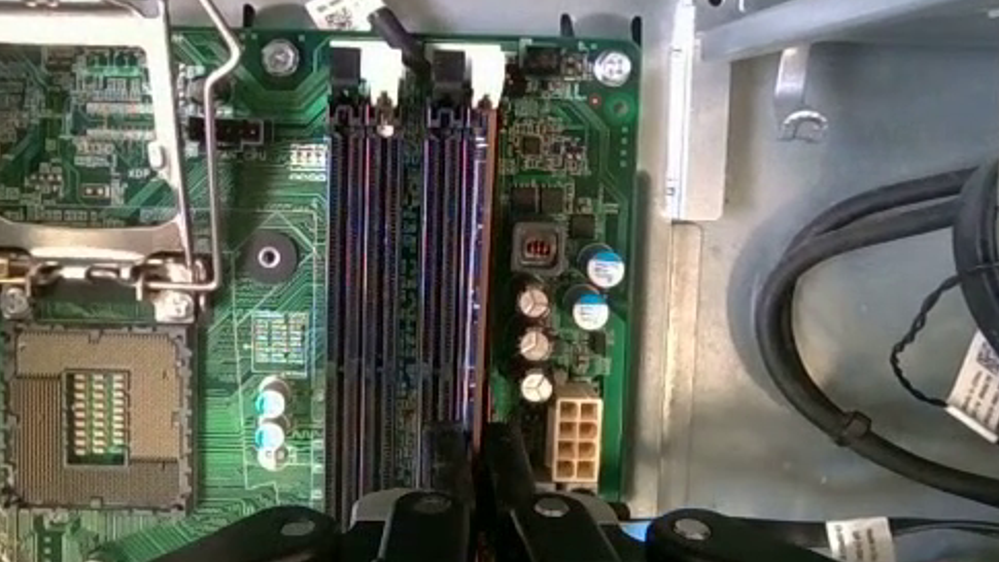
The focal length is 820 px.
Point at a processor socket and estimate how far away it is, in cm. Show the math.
Position in the image: (89, 414)
Endpoints: (5, 417), (188, 417)
Size in the image = 188 − 5 = 183 px
Real size ≈ 4.0 cm
Depth = focal length × real size ÷ size in the image = 820 × 4.0 ÷ 183 = 17.9 cm
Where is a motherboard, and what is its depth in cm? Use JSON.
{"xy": [571, 134], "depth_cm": 17.9}
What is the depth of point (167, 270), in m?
0.175
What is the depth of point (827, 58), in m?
0.192
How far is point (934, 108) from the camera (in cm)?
19.3
